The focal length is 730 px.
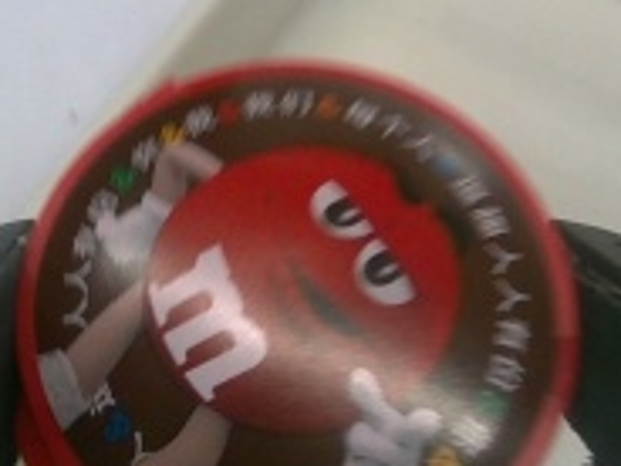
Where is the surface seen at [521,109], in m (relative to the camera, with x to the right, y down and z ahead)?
(0.051, -0.030, 0.188)

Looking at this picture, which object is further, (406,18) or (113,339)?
(406,18)

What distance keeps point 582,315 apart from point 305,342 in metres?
0.033

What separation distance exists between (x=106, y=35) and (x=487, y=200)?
0.139m

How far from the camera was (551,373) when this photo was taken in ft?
0.272

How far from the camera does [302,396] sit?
80 mm

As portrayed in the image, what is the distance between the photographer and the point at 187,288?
0.271 ft

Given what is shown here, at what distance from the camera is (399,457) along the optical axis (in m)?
0.078

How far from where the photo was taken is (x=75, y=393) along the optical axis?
78 millimetres

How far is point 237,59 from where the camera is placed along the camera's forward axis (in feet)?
0.572

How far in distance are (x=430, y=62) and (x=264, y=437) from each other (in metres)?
0.136

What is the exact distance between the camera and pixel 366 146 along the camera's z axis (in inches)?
3.55

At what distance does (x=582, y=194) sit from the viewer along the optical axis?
0.179 meters

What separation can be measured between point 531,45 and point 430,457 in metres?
0.145

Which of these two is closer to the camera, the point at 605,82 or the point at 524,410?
the point at 524,410

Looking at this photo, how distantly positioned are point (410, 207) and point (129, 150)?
0.112 ft

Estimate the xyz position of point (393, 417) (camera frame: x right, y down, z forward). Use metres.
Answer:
(0.009, 0.020, 0.080)

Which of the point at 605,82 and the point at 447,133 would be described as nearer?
the point at 447,133

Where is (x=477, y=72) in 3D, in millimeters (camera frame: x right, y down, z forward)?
(42, -41, 191)

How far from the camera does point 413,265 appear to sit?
0.086 metres
